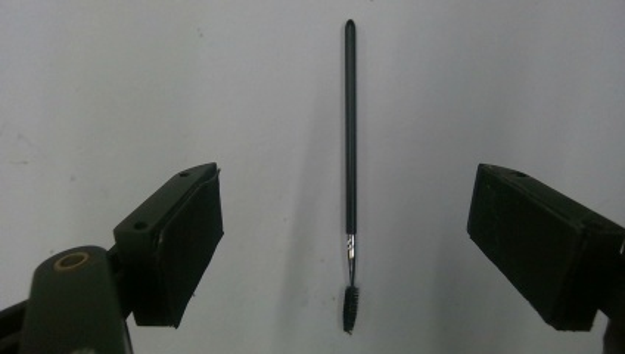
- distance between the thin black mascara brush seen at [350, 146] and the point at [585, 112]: 0.13 m
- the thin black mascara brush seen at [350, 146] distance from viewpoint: 0.18 m
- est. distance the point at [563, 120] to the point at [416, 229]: 0.10 m
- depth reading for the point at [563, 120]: 0.17 m
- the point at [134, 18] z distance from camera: 0.18 m
